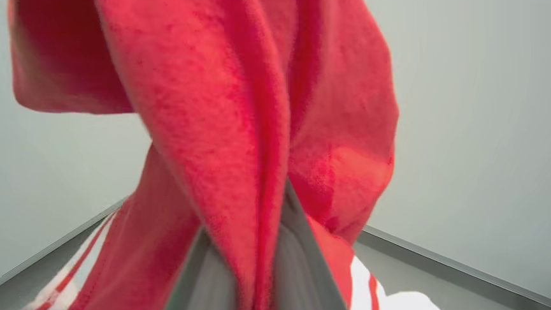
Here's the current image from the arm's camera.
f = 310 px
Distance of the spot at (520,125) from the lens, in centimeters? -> Somewhere near 53.2 centimeters.
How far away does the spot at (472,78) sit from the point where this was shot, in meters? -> 0.533 meters, roughly.
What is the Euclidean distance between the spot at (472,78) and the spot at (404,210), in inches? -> ~11.5 inches
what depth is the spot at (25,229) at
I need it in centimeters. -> Close to 54.6 centimeters.
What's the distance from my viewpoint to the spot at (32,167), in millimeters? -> The depth is 520 millimeters.
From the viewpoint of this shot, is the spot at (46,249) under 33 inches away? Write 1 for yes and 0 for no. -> 1
